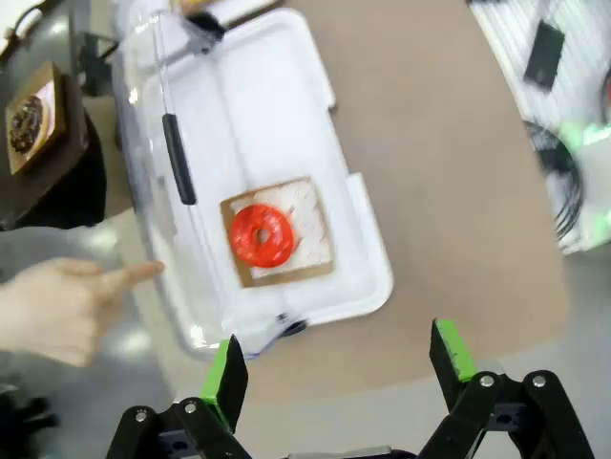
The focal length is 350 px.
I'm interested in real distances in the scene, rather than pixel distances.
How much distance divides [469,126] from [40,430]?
273.6cm

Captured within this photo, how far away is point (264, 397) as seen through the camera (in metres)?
0.476

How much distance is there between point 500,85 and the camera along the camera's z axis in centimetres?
40.7

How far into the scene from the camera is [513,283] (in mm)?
420

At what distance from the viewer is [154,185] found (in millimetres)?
467

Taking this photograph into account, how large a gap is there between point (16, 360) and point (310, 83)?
92.23 inches

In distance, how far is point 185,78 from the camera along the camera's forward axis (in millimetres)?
466

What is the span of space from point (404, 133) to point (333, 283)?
222 millimetres

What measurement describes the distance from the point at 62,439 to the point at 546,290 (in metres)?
2.531

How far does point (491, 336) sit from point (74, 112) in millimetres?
604

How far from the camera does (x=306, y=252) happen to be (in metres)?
0.445

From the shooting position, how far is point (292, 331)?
18.05 inches

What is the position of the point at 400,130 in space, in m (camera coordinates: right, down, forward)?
(0.136, -0.143, 0.439)

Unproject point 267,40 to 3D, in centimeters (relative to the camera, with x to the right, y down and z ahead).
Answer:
(-4.6, -28.5, 44.8)

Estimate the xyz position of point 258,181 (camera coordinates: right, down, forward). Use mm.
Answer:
(-55, -74, 456)

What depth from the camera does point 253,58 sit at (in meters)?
0.451

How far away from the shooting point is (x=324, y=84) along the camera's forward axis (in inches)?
17.27

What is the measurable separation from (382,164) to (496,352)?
0.318m
